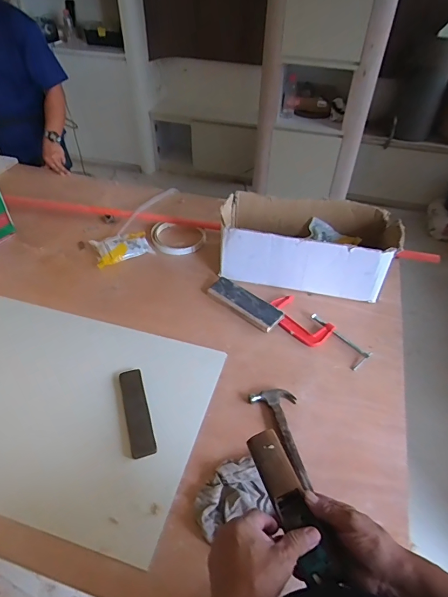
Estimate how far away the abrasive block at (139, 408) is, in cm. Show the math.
Edge pixels: (127, 370), (145, 457)
Actual size ≈ 18.5 cm
Size in pixels = sqrt((145 - 127)^2 + (457 - 370)^2) = 89 px
Focal length ≈ 390 px
Distance from the camera = focal length * actual size / size in pixels = 390 * 18.5 / 89 = 81.1 cm
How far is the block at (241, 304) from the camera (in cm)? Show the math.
Edge pixels: (214, 283), (277, 324)
Actual size ≈ 20.1 cm
Size in pixels = sqrt((277 - 214)^2 + (324 - 283)^2) = 75 px
Distance from the camera = focal length * actual size / size in pixels = 390 * 20.1 / 75 = 104.5 cm
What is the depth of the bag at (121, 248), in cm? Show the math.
Edge pixels: (97, 265), (153, 249)
Actual size ≈ 17.8 cm
Size in pixels = sqrt((153 - 97)^2 + (265 - 249)^2) = 58 px
Distance from the camera = focal length * actual size / size in pixels = 390 * 17.8 / 58 = 119.7 cm
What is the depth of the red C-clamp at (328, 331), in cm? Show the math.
Edge pixels: (271, 301), (360, 365)
Actual size ≈ 27.4 cm
Size in pixels = sqrt((360 - 271)^2 + (365 - 301)^2) = 110 px
Distance from the camera = focal length * actual size / size in pixels = 390 * 27.4 / 110 = 97.1 cm
